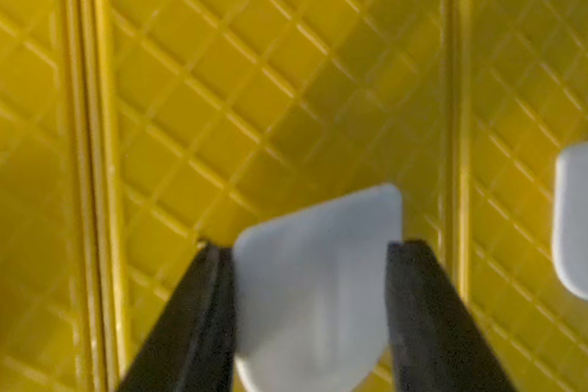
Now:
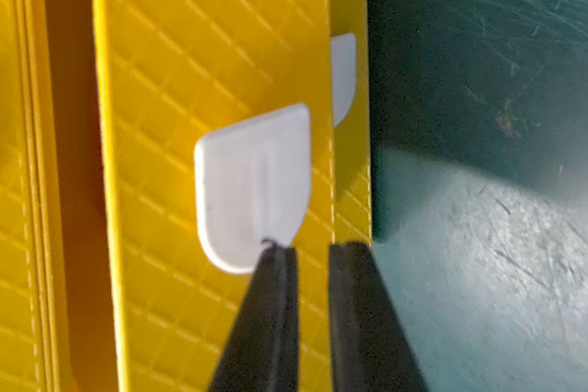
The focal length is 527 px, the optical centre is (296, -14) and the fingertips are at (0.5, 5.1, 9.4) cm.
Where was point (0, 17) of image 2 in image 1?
[42, 89]
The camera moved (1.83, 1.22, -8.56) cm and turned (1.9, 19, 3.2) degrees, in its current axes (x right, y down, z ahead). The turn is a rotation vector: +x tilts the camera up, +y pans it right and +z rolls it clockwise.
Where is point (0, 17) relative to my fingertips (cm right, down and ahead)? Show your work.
Same point in image 1: (42, 89)
Lens distortion: small
Corrected for the turn = (42, 89) rotated by (-1.9, -19, -3.2) degrees = (-221, 161)
Disparity in x = -221 - 0 = -221 px
Pixels from centre = -221 - 296 = -517 px
Depth = (focal length * move right - pixels from centre * move ahead) / disparity = (527 * 1.83 - (-517) * (-8.56)) / (-221) = (964.41 - 4425.52) / (-221) = -3461.11 / (-221) = 15.7 cm
Right of the camera = (x - centre x) * depth / focal length = (0 - 296) * 15.7 / 527 = -8.8 cm
Down from the camera = (y - centre y) * depth / focal length = (17 - (-14)) * 15.7 / 527 = 0.9 cm
Offset = (right, down, depth) - fingertips = (-8.8, 0.9, 15.7) - (0.5, 5.1, 9.4) = (-9.3, -4.2, 6.3) cm
Would closing now pinch that exact spot? no
